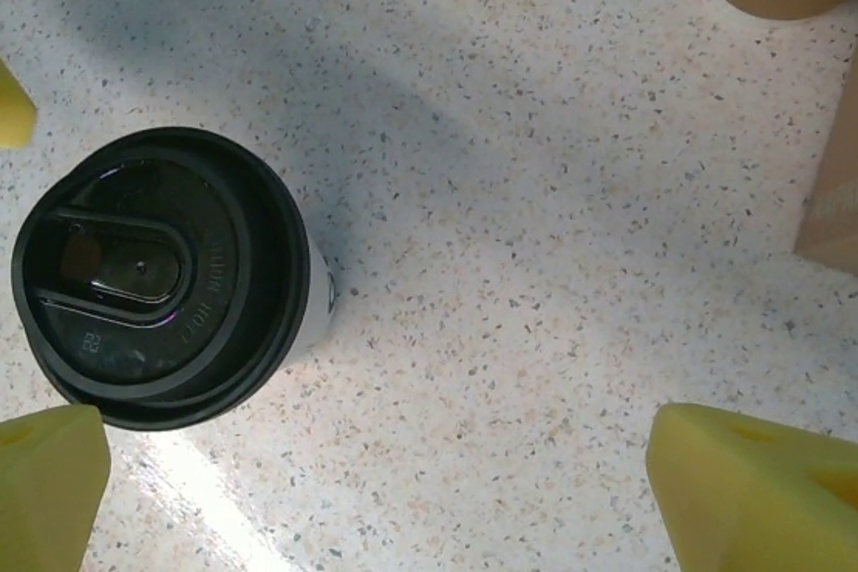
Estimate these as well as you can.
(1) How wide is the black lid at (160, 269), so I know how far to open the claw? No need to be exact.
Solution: about 0.08 meters
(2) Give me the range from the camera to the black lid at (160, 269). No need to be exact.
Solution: about 0.17 meters
